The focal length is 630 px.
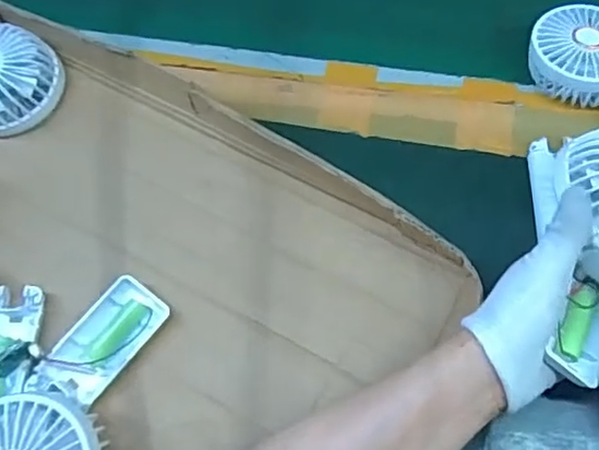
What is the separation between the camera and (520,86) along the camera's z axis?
0.498 metres

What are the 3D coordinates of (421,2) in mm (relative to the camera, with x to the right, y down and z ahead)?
(121, -219, 594)

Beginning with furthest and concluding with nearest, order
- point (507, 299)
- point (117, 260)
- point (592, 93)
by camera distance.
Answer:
1. point (117, 260)
2. point (592, 93)
3. point (507, 299)

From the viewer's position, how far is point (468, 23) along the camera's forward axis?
1.836ft

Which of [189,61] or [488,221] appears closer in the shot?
[488,221]

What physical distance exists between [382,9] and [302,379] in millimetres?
363

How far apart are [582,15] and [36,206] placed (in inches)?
18.21

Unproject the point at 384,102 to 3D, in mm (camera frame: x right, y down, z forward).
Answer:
(72, -103, 516)

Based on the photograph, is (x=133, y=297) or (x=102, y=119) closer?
(x=133, y=297)

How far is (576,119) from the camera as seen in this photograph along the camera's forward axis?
1.553ft

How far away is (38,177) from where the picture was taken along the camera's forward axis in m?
0.553

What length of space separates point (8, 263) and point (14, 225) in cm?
3.4

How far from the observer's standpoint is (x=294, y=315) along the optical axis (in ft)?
1.531

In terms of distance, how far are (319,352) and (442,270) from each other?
102 mm

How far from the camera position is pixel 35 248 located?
525mm

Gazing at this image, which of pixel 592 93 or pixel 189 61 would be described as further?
pixel 189 61

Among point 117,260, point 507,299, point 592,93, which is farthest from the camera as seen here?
point 117,260

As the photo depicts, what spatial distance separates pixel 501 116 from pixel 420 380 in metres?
0.240

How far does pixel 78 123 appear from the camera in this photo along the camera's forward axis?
22.02 inches

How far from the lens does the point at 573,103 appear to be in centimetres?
47.5

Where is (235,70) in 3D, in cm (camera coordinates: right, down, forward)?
(-5.2, -13.4, 55.0)

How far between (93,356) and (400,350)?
20.7cm

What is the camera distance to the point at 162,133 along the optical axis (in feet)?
1.775
